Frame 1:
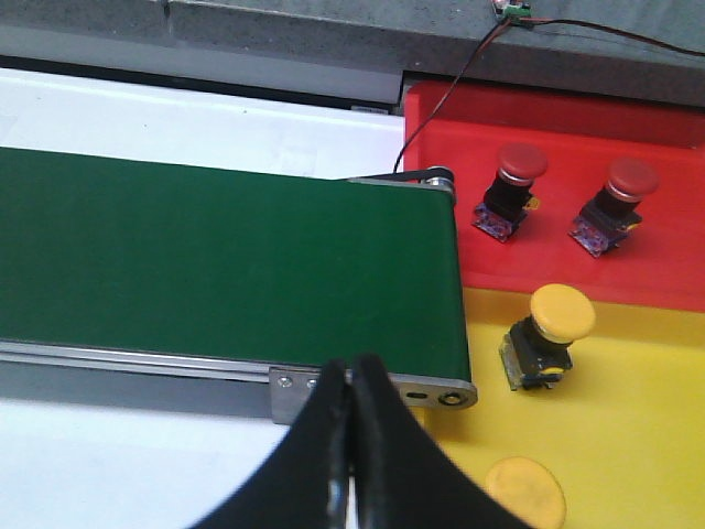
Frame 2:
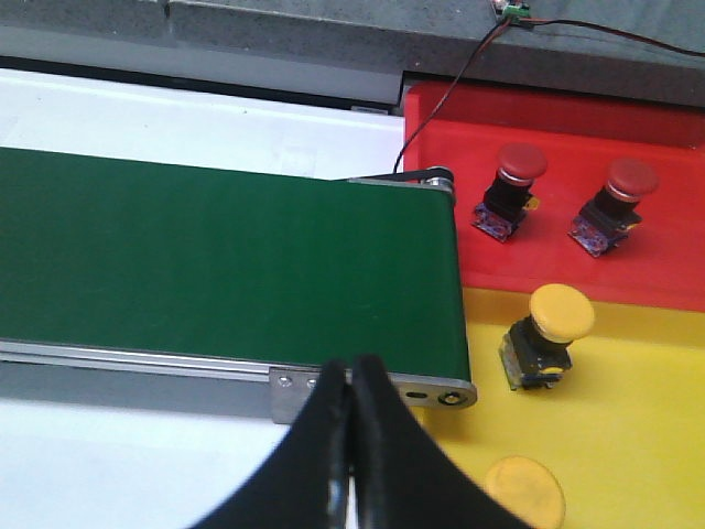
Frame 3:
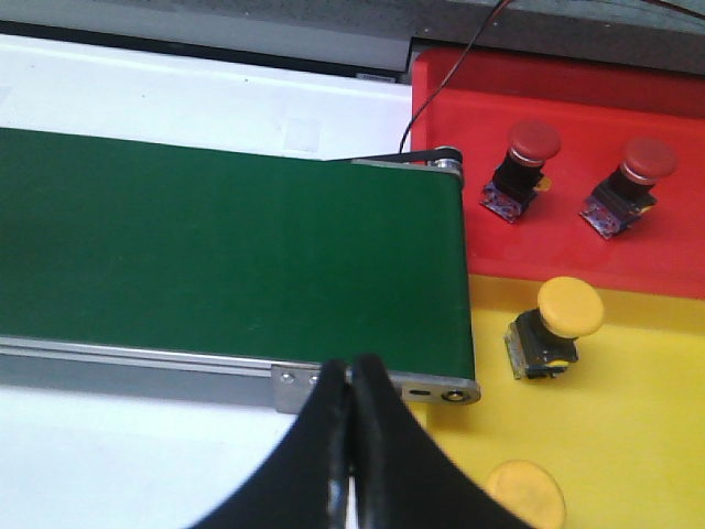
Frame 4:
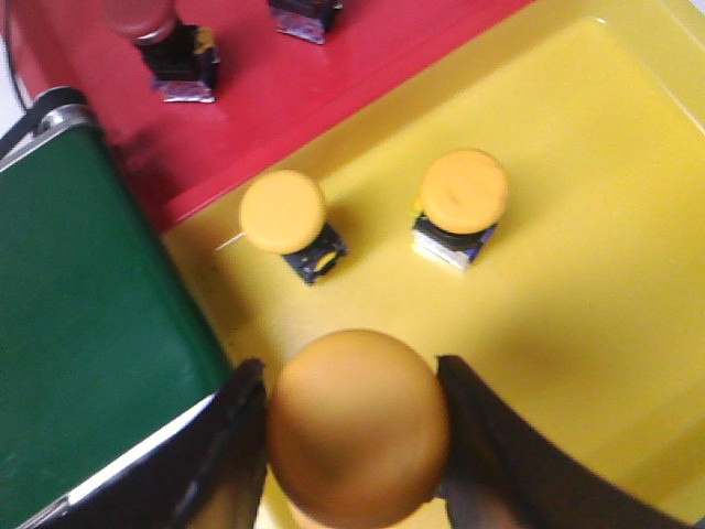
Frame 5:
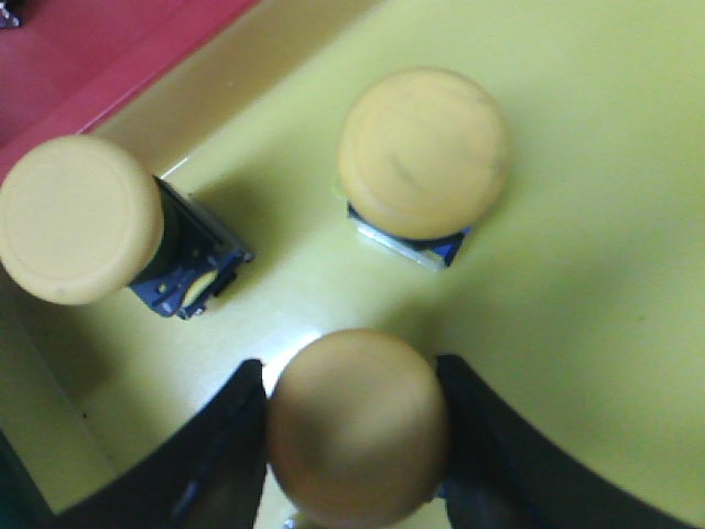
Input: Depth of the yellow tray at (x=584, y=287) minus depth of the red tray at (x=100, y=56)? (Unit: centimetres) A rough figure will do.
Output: -3 cm
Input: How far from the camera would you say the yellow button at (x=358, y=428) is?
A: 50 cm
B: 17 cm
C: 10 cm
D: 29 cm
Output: C
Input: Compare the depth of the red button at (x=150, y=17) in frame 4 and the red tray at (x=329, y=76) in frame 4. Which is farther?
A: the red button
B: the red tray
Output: B
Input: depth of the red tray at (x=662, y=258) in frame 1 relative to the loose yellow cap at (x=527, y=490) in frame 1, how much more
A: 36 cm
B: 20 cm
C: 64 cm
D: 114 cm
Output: B
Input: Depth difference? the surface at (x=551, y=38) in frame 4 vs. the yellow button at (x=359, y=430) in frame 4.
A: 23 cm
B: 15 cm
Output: A
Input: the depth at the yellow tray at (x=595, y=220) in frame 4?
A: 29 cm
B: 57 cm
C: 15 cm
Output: A
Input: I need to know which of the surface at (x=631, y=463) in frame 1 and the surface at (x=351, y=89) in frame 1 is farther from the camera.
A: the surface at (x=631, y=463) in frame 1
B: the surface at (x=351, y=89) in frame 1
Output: B
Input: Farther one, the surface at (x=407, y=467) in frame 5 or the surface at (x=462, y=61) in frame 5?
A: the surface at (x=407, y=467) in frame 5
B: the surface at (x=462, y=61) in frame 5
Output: B
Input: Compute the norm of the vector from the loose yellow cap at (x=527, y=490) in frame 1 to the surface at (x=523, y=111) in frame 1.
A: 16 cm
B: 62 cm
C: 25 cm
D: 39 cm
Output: D
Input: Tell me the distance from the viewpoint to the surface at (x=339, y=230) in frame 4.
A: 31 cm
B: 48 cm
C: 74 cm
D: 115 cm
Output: A
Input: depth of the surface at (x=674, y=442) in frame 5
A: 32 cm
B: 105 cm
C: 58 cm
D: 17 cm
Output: D
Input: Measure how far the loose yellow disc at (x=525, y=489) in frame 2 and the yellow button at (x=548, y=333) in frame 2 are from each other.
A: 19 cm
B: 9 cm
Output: B
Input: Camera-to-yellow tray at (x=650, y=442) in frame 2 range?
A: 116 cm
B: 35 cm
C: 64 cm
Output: B
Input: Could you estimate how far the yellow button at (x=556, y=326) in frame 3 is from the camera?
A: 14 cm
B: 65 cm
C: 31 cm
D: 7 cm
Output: C
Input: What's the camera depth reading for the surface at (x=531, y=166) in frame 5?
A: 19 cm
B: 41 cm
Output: A
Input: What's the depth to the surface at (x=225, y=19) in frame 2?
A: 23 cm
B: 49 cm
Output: B
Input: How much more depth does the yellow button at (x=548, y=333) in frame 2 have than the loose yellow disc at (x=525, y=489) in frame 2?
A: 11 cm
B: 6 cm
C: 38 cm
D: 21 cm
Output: B
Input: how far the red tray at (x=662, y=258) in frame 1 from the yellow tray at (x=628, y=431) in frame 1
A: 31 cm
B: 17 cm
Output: B
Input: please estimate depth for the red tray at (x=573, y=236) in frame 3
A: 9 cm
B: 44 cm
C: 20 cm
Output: B
